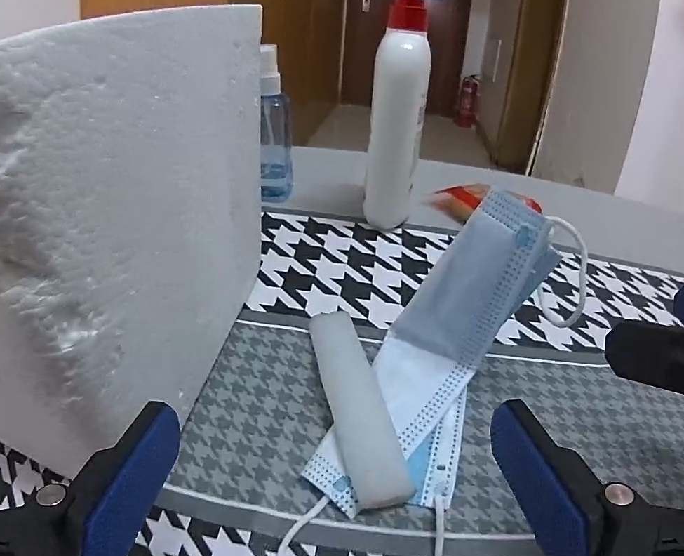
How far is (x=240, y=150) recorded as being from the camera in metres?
0.195

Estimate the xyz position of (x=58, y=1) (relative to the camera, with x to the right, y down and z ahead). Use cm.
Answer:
(-94.2, -93.3, 99.1)

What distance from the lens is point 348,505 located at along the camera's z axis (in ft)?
0.489

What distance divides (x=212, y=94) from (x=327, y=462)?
0.152 meters

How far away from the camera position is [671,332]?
9.8 centimetres

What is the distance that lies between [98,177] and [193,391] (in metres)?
0.113

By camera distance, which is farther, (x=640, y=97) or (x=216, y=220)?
(x=640, y=97)

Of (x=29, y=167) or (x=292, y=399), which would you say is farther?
(x=292, y=399)

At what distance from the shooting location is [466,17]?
3.060 metres

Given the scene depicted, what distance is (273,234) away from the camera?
1.024 feet

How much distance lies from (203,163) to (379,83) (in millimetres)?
163

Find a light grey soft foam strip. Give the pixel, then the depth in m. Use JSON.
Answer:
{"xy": [363, 421], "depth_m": 0.168}

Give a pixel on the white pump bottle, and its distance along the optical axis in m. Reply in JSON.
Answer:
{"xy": [394, 119], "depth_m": 0.277}

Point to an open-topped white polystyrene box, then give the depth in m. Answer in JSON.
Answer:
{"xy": [50, 232], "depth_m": 0.080}

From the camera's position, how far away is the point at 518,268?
16.6 centimetres

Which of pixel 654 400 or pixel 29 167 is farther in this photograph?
pixel 654 400

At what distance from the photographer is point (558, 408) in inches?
7.66

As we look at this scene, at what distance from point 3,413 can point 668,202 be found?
5.256ft

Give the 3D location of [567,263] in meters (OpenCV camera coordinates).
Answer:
(0.177, -0.012, 0.307)

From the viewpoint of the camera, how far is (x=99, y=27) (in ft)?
0.255
